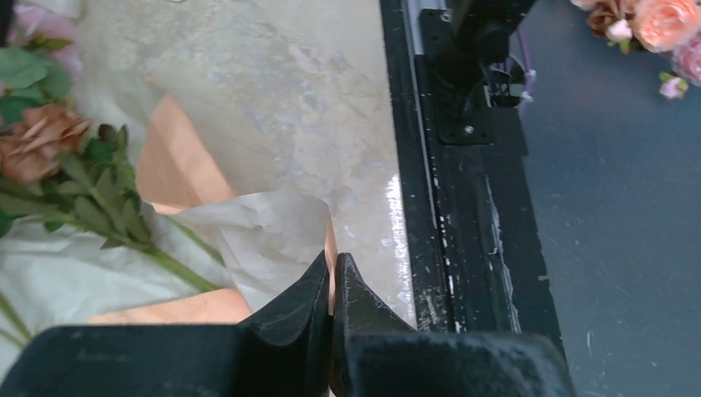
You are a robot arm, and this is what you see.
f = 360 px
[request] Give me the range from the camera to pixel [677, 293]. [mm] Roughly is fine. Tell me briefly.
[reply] The camera's distance to pixel [677, 293] comes out to 401 millimetres.
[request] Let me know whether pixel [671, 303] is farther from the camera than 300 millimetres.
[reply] Yes
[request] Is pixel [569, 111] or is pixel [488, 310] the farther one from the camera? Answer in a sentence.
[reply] Depth comparison of pixel [569, 111] and pixel [488, 310]: the farther is pixel [569, 111].
